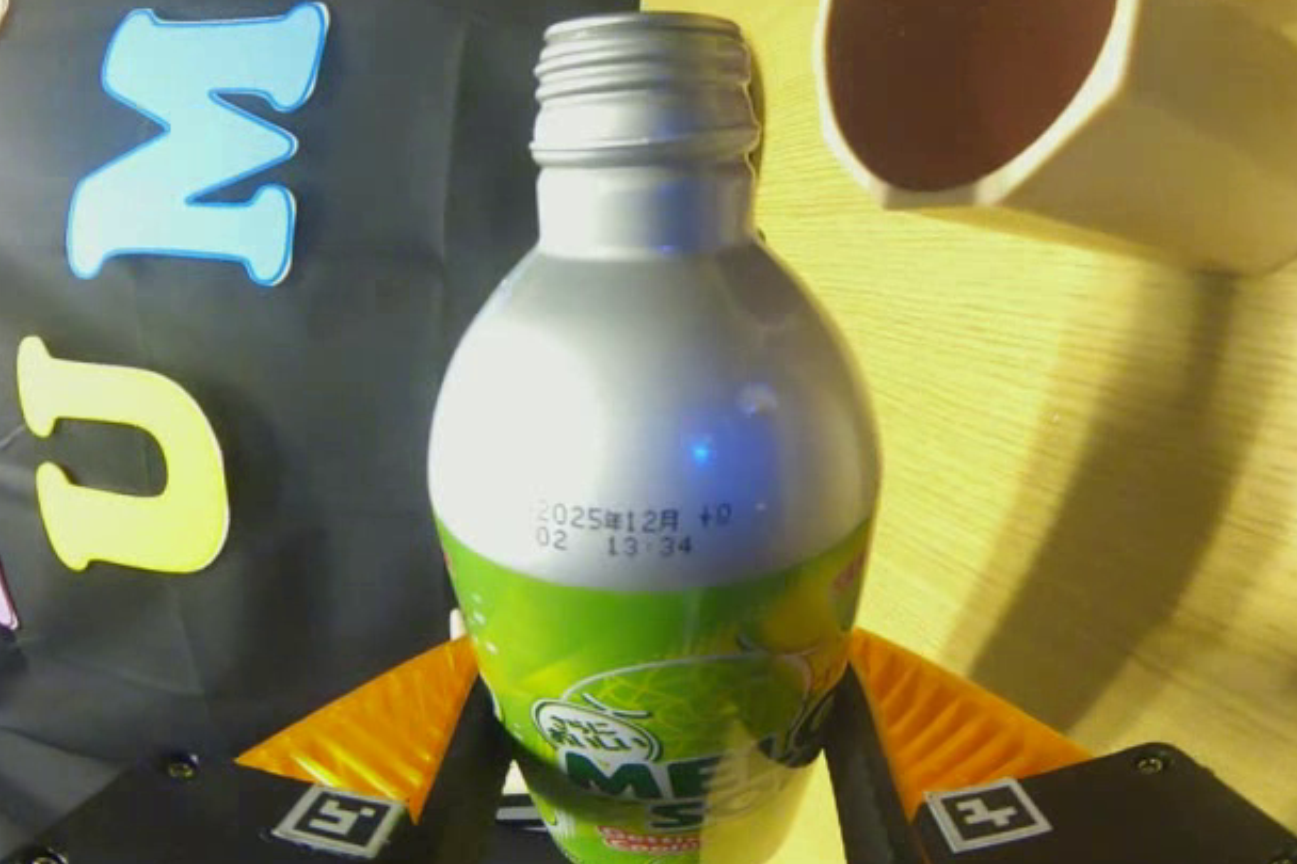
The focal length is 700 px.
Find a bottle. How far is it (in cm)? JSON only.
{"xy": [653, 423], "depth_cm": 7.7}
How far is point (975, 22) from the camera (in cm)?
14.4
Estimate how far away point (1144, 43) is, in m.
0.068
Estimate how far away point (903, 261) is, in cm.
29.9
